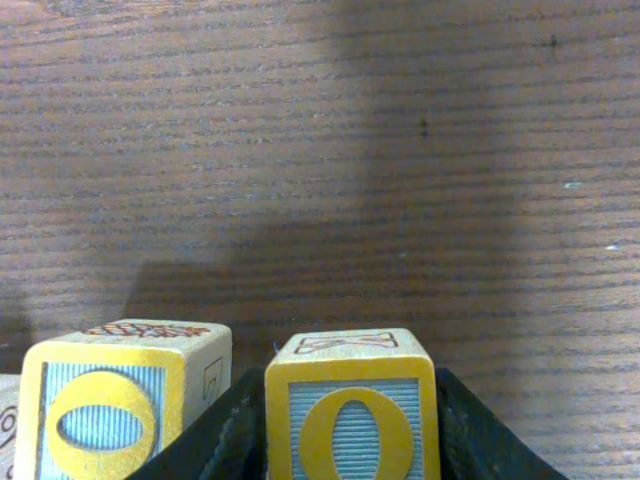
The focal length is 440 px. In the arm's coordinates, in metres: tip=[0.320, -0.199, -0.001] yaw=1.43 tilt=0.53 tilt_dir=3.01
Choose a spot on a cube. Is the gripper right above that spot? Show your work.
Cube: pixel (350, 379)
Where the gripper would land: (338, 393)
Gap right in the image: about 0.002 m
Gap up in the image: about 0.008 m
Image right, in the arm's axes = (cos(yaw), sin(yaw)) = (cos(1.43), sin(1.43)) = (0.140, 0.990)
Image up, in the arm's axes = (-sin(yaw), cos(yaw)) = (-0.990, 0.140)
Move = gap right * image right + gap up * image up = 0.002 * (0.140, 0.990) + 0.008 * (-0.990, 0.140) = (-0.008, 0.003) m
Target = tip + move = (0.320, -0.199) + (-0.008, 0.003) = (0.312, -0.196) m
Distance to move = sqrt((-0.008)^2 + 0.003^2) = 0.009 m
Lined up (within 0.02 m)? 0.009 < 0.02, so yes
